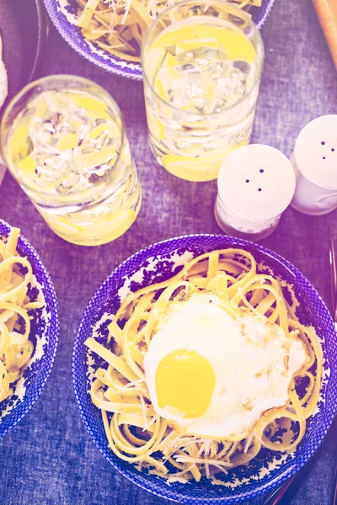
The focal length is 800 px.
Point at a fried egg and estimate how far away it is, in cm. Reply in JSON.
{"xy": [218, 367], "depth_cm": 52.1}
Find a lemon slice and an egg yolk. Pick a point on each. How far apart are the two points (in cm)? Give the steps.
Lemon slice: pixel (213, 34), depth ≈ 53.2 cm
Egg yolk: pixel (184, 382), depth ≈ 51.6 cm
Offset across the image ≈ 23.0 cm
Depth offset = 53.2 − 51.6 = 1.6 cm
Total distance = √(offset across the image² + depth offset²) = √(23.0² + 1.6²) = 23.1 cm
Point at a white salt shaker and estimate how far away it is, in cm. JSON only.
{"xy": [254, 191], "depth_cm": 51.4}
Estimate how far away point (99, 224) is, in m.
0.542
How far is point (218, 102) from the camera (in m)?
0.528
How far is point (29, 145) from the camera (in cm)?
53.2
